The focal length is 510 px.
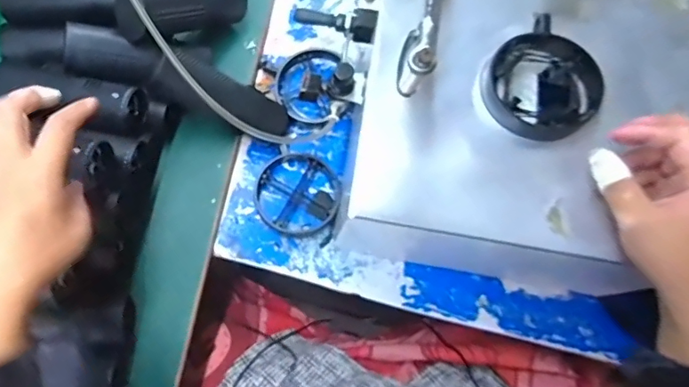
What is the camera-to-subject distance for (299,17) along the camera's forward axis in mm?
580

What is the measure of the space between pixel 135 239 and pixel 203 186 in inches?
4.16

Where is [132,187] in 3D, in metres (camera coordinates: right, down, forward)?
(-0.251, -0.007, 0.568)

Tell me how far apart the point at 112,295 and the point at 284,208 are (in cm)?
21.7

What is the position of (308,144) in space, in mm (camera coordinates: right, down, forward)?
(-49, -61, 641)

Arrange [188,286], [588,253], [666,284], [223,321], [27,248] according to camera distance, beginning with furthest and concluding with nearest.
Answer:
1. [223,321]
2. [188,286]
3. [588,253]
4. [666,284]
5. [27,248]

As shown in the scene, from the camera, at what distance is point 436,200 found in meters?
0.482

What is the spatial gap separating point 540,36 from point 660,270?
22.6cm

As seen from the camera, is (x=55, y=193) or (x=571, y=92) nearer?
(x=55, y=193)

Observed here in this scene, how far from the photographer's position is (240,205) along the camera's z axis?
1.983 ft

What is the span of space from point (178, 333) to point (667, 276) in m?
0.468

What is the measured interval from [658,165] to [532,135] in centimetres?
9.8

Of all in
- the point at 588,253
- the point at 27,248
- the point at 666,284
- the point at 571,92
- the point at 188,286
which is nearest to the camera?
the point at 27,248

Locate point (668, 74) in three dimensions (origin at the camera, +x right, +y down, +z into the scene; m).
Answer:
(0.298, -0.114, 0.542)

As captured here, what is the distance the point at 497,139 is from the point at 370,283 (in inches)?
8.46

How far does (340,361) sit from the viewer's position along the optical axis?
647 mm

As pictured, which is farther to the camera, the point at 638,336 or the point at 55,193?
the point at 638,336

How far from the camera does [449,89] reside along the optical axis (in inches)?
19.96

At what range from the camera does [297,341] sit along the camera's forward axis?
68.8 cm

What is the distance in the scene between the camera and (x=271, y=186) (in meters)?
0.616

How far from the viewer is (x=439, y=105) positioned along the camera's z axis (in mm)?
503

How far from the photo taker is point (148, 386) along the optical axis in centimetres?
54.2
